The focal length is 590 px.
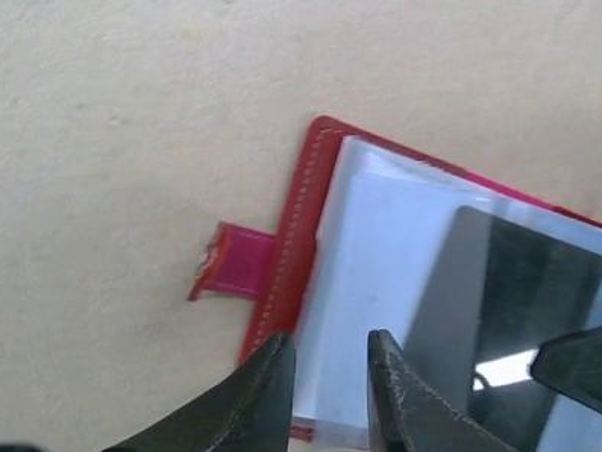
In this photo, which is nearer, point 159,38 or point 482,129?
point 159,38

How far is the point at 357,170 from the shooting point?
19.3 cm

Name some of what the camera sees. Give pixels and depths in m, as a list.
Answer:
- dark card [507,293]: 0.207 m

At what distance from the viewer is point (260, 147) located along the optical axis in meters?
0.19

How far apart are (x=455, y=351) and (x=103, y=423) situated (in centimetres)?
11.6

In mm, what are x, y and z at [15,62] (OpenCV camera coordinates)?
(-79, -45, 174)

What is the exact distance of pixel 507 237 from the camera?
0.21 metres

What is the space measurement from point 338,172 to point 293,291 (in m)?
0.04

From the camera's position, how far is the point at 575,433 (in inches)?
8.64

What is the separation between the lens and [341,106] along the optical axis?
19.8 cm

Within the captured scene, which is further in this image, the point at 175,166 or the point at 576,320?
the point at 576,320

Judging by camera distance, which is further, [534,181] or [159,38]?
[534,181]

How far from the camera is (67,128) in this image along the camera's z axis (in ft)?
0.58

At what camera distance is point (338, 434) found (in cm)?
19.5

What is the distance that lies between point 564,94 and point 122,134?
16.2 centimetres

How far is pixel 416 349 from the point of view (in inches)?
7.80

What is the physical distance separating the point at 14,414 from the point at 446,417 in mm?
138

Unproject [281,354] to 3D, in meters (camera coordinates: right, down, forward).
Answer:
(-0.004, 0.027, 0.125)
